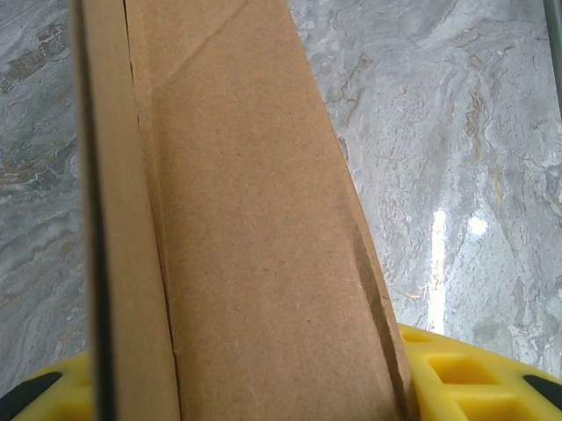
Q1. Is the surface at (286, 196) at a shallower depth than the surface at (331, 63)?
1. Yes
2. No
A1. 1

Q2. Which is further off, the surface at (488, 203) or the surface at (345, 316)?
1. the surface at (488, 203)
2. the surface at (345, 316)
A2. 1

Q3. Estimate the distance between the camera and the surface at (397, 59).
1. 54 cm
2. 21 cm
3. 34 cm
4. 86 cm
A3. 3

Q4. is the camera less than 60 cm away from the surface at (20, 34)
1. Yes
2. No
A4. 1

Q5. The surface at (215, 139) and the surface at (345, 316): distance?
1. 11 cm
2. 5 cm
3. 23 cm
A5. 2

